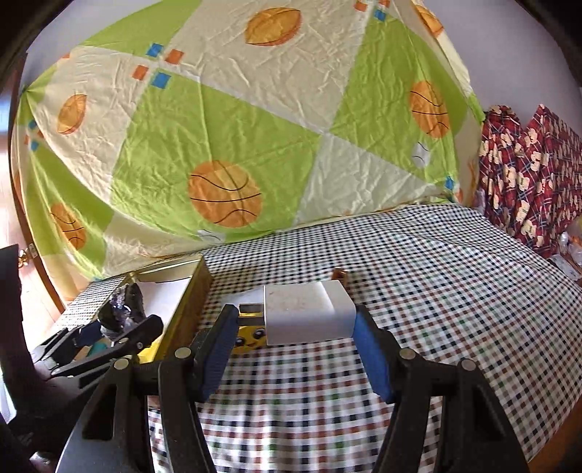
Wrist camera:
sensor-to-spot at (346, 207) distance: 51.0 cm
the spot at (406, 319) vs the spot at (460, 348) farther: the spot at (406, 319)
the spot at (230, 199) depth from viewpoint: 46.0 cm
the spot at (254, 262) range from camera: 43.7 cm
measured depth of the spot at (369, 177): 47.8 cm
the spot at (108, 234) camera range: 45.6 cm
